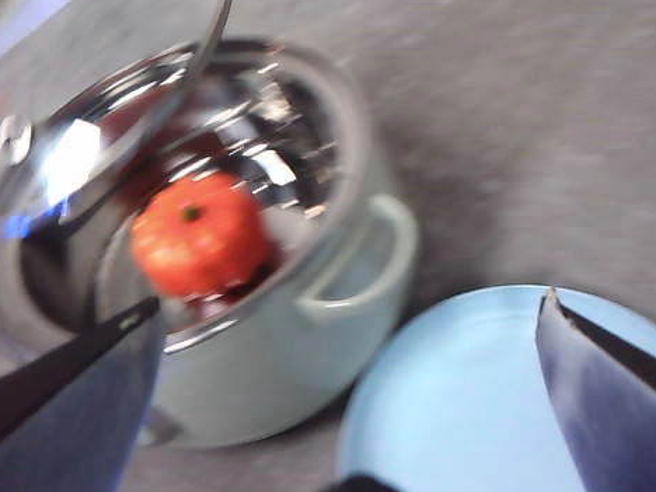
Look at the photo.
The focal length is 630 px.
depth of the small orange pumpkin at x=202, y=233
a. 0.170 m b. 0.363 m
b

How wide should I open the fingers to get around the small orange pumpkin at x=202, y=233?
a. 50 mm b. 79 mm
b

